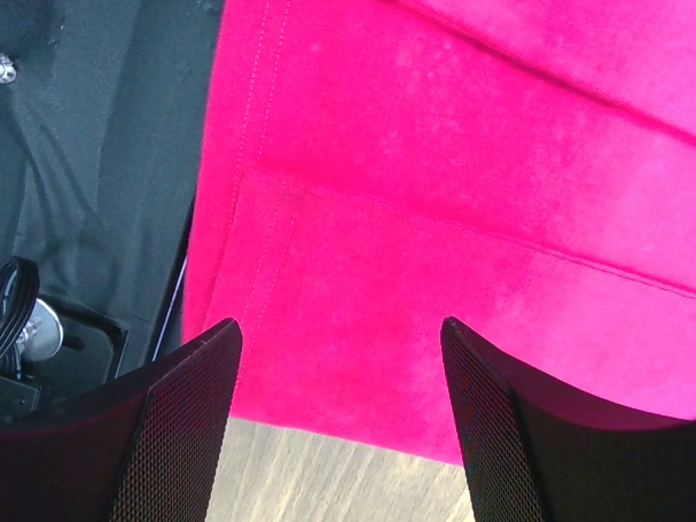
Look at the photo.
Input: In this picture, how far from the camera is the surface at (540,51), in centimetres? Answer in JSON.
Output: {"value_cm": 15.6}
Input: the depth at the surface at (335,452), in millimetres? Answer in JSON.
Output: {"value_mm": 203}
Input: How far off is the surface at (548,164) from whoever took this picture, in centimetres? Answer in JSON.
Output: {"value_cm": 16.8}
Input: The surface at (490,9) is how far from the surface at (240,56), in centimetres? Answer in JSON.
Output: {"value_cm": 8.7}
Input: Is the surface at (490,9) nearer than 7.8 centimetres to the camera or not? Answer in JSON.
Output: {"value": false}
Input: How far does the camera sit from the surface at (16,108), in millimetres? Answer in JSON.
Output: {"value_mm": 163}
